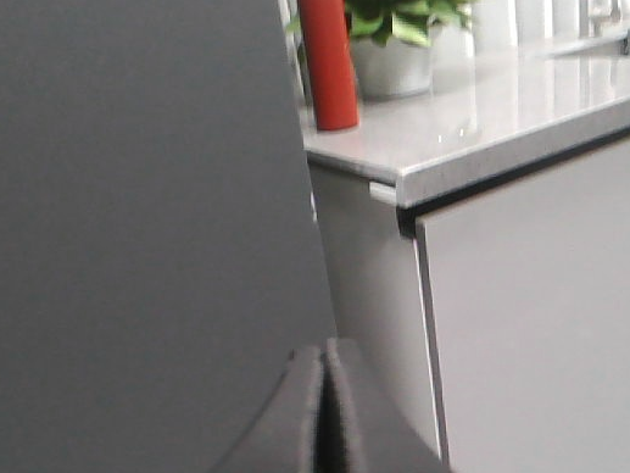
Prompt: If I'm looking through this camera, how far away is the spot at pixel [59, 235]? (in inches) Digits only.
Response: 16.2

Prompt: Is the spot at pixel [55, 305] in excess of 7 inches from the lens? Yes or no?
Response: Yes

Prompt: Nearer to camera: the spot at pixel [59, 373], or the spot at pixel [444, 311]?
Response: spot at pixel [59, 373]

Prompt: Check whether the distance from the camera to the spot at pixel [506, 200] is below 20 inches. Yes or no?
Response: No

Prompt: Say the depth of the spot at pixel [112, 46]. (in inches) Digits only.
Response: 15.7

